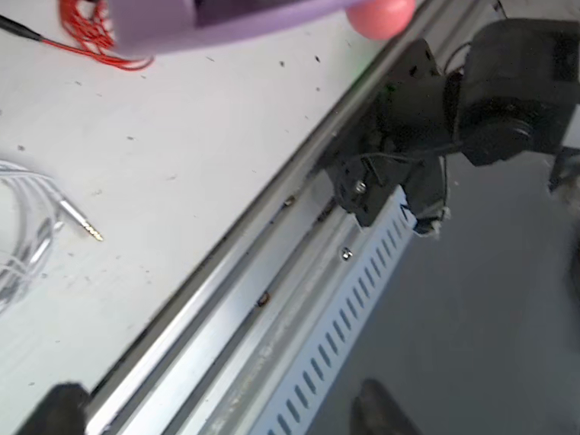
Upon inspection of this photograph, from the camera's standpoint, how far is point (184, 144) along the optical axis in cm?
31.9

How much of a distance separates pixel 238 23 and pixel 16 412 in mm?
223

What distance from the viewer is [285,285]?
37.9 cm

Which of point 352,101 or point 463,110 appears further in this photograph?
point 352,101

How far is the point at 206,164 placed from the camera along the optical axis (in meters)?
0.331

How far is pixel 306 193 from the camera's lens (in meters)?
0.400

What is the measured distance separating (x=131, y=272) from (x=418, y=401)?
0.292m

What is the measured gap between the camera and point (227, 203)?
0.344 m

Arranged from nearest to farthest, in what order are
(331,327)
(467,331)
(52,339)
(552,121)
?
(52,339)
(552,121)
(331,327)
(467,331)

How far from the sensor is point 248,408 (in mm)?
349

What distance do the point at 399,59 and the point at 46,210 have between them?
0.360 metres

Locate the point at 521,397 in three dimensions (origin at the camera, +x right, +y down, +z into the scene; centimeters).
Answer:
(23.7, 16.8, 62.3)

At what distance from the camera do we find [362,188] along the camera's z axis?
429mm

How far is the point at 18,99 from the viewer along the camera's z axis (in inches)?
9.59

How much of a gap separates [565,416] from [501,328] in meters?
0.169

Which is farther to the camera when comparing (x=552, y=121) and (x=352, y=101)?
(x=352, y=101)

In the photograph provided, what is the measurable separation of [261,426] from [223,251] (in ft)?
0.341

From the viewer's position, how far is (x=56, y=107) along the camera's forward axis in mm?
258

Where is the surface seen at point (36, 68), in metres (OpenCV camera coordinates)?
(-0.136, -0.074, 0.251)

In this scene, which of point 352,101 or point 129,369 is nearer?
point 129,369

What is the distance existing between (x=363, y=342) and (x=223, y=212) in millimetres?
162

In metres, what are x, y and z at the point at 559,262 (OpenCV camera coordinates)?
(0.338, 0.045, 0.735)

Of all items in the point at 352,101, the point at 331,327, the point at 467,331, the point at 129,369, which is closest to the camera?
the point at 129,369
